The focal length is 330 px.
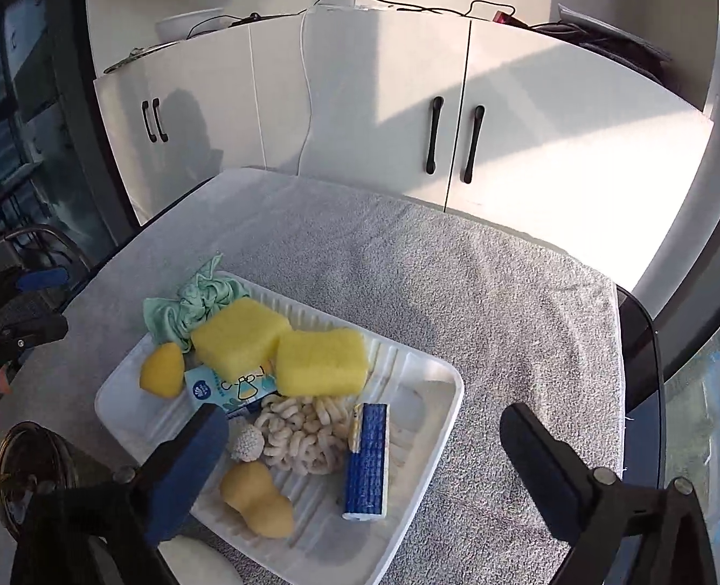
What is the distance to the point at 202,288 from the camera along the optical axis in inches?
10.73

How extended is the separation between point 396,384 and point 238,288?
17.3 centimetres

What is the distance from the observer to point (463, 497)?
204 mm

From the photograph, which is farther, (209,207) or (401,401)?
(209,207)

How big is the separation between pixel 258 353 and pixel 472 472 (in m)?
0.191

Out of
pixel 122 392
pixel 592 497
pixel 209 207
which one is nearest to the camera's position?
pixel 592 497

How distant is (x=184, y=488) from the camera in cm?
6.8

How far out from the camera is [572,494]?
5.5 cm

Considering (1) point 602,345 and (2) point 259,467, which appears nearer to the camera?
(2) point 259,467

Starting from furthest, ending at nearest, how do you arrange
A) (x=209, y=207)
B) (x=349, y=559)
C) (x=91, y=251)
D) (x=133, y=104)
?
(x=91, y=251)
(x=133, y=104)
(x=209, y=207)
(x=349, y=559)

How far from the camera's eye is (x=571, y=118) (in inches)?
13.52

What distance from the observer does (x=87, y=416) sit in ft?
0.764

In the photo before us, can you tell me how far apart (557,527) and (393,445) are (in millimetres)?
188

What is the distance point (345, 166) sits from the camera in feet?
1.887

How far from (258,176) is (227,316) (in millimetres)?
373

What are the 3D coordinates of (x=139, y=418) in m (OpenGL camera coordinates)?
(-0.204, -0.113, -0.239)

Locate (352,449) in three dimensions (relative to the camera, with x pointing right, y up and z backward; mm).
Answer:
(-5, -95, -184)

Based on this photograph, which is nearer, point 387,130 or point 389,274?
point 389,274

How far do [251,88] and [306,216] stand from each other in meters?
0.335

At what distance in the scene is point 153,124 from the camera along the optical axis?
0.694 m

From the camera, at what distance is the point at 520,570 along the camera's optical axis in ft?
0.511

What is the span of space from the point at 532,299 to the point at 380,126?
358 mm

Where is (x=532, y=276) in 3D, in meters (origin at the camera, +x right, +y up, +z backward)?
(0.213, 0.022, -0.371)
